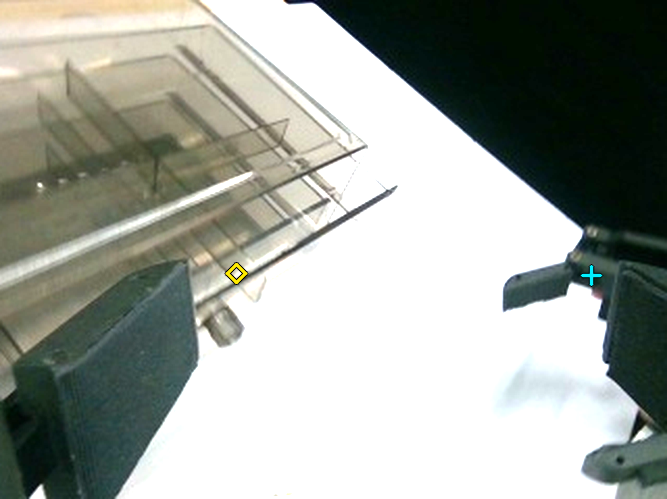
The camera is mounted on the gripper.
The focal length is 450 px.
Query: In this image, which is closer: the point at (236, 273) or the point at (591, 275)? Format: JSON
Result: {"answer": "point at (236, 273)"}
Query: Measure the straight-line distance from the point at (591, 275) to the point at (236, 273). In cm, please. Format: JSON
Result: {"answer_cm": 18.7}
